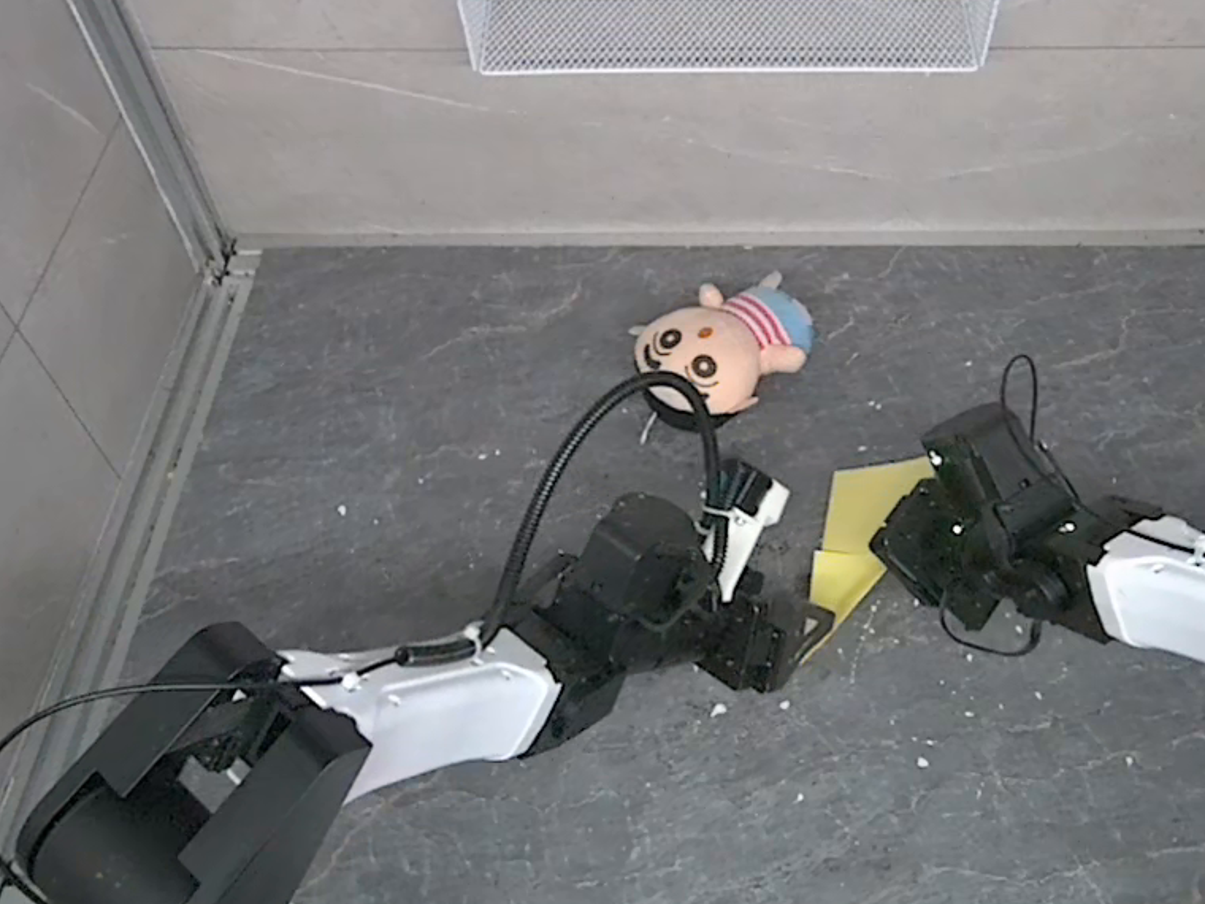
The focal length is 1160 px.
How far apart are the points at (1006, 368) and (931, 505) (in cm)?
33.0
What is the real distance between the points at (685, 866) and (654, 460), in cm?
35.1
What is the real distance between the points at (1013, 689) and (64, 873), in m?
0.683
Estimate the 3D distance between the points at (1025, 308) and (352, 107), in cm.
70.5
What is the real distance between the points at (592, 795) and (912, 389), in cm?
47.9
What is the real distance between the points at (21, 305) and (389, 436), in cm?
31.7
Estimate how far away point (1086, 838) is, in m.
0.849
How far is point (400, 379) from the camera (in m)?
1.116
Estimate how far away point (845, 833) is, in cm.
84.7
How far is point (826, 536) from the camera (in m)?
0.983
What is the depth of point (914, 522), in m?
0.836
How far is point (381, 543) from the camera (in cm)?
100.1
